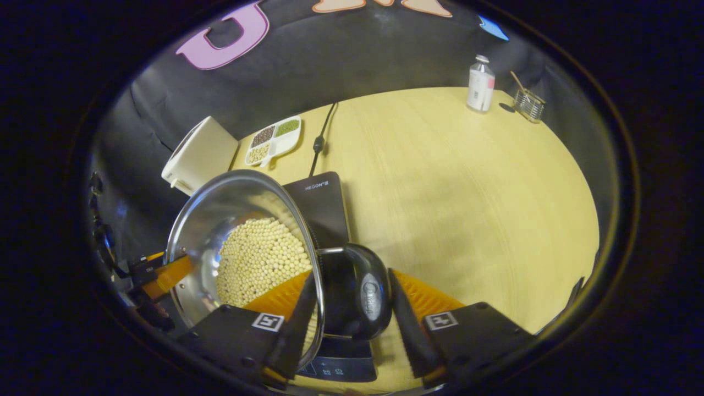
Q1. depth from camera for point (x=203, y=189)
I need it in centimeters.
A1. About 18 centimeters.

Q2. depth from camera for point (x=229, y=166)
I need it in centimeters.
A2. About 39 centimeters.

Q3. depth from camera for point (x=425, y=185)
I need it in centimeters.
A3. About 26 centimeters.

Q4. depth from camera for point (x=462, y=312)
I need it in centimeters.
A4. About 6 centimeters.

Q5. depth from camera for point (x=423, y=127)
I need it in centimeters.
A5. About 31 centimeters.

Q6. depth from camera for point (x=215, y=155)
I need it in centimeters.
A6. About 32 centimeters.

